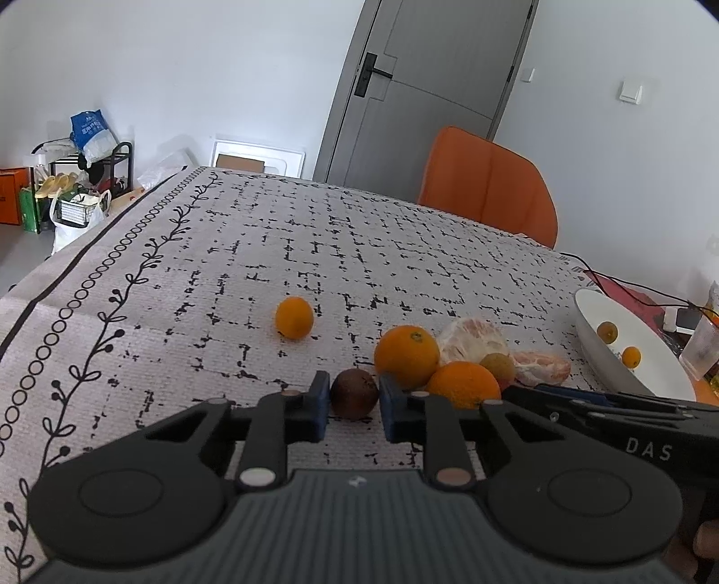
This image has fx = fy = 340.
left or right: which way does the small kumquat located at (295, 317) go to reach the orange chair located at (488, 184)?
Right
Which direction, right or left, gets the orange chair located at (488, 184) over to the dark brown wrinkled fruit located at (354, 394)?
Left
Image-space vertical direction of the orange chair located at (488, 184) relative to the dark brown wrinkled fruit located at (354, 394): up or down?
Up
